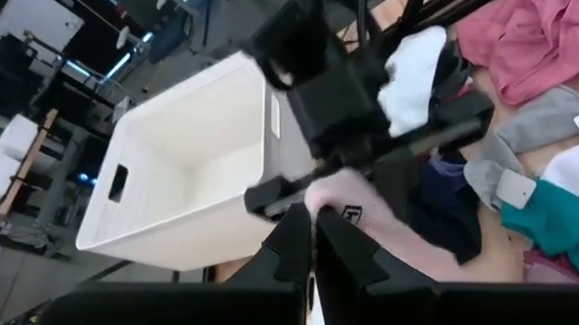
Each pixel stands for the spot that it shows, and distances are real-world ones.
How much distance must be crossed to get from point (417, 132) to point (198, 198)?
612 millimetres

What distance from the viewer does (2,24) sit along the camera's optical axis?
142.24 inches

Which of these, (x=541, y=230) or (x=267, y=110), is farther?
(x=267, y=110)

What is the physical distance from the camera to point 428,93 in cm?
46.8

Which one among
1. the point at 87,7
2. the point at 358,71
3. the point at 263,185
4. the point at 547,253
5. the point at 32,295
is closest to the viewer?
the point at 358,71

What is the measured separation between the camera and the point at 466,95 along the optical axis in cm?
21.5

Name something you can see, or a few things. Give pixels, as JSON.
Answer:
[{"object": "small tag", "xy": [352, 216]}]

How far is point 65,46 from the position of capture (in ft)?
12.825

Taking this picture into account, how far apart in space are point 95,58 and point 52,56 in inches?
24.19

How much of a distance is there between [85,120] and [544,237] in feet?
13.483

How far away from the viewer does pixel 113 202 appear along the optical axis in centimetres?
58.7

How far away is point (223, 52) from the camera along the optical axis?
2.913 m

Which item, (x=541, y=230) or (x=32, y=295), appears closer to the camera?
(x=541, y=230)

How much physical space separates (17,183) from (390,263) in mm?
3415

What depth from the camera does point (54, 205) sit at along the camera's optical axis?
2899 millimetres

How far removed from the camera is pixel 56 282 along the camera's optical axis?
10.191 feet

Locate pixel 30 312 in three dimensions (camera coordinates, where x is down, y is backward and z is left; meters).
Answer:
(1.046, -2.219, 1.802)

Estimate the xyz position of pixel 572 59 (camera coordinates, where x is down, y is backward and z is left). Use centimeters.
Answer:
(-12.9, -41.5, -35.4)
